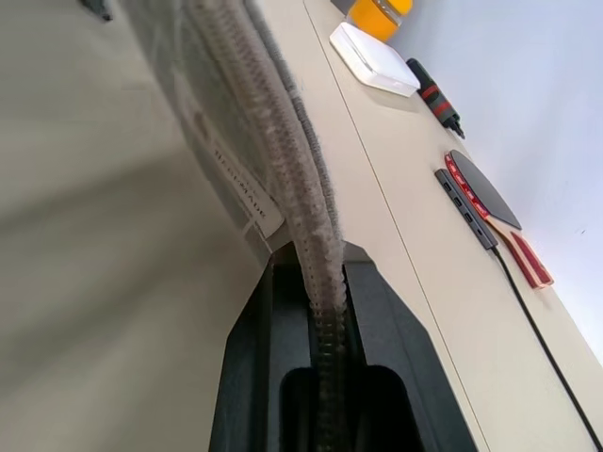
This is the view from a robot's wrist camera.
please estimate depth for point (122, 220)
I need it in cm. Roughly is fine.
15 centimetres
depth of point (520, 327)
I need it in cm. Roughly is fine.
37 centimetres
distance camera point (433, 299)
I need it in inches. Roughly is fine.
11 inches
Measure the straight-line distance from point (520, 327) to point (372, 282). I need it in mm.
382 millimetres
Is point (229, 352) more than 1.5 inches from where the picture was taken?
yes
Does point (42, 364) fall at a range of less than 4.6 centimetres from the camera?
no
